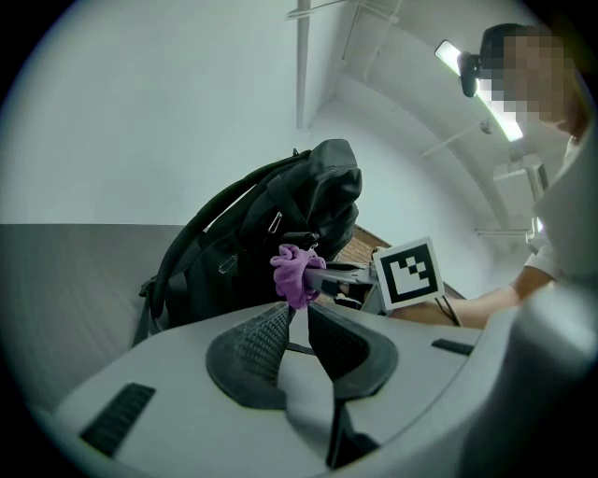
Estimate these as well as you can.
From the look of it, the bunched purple cloth located at (294, 271) is 8 inches from the camera.
The black backpack located at (263, 232) has a depth from the camera of 8 inches.
Weighing the spot at (234, 244) against the spot at (306, 128) for camera distance, the nearer is the spot at (234, 244).
Straight-line distance, the black backpack located at (263, 232) to the bunched purple cloth located at (294, 271): 3 inches.
The spot at (290, 252) is at a depth of 8 inches.
The z-distance from the camera to the spot at (422, 202) is 67 inches.
